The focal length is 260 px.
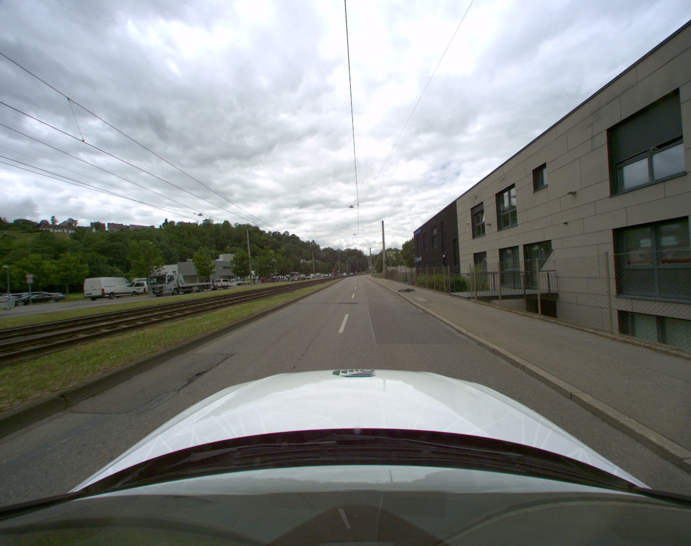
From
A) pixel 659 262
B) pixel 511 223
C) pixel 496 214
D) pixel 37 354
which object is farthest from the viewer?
pixel 496 214

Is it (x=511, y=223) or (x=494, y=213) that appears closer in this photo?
(x=511, y=223)

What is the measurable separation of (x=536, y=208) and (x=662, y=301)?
640 centimetres

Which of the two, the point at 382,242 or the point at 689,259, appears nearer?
the point at 689,259

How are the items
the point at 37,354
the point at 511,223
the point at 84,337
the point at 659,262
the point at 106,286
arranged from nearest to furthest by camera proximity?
the point at 37,354 < the point at 84,337 < the point at 659,262 < the point at 511,223 < the point at 106,286

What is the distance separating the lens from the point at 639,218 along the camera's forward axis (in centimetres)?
804

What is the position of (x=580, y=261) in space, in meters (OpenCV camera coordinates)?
(9.13, -0.37, 10.25)

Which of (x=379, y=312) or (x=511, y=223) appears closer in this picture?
(x=379, y=312)

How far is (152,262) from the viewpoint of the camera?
33.0 meters

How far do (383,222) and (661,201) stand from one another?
4966 cm

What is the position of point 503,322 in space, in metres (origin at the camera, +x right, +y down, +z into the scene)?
(4.14, 1.34, 6.96)

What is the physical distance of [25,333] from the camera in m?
7.83

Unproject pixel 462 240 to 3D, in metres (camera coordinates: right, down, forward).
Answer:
(9.43, -2.60, 21.74)

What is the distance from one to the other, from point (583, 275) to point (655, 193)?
352 cm

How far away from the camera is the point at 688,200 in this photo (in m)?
6.84

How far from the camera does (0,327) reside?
9.16m

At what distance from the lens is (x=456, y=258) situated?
23739 millimetres

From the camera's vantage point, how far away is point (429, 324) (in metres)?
7.47

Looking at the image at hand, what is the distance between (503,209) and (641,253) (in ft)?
27.4

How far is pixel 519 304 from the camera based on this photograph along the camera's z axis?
1431 cm

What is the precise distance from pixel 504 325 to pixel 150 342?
8.33m

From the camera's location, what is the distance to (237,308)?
11.5 meters

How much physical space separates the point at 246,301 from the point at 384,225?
146ft
